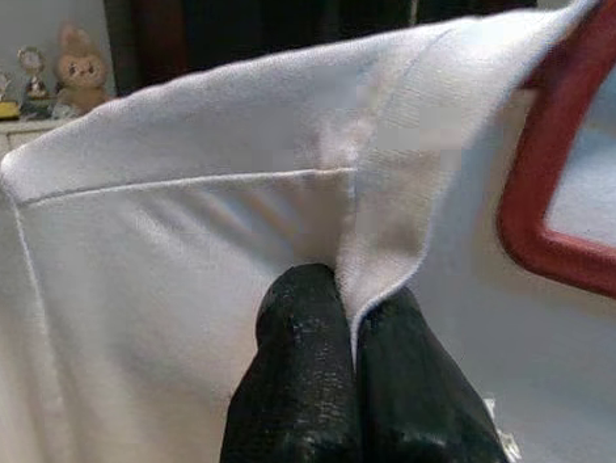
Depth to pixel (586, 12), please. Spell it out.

three inches

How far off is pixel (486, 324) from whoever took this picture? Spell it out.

four inches

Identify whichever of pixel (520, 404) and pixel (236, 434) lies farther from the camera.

pixel (520, 404)

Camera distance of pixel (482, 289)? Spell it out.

three inches

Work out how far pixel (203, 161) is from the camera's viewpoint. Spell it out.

four inches

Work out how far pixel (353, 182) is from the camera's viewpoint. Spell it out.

three inches

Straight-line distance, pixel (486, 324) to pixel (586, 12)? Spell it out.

two inches

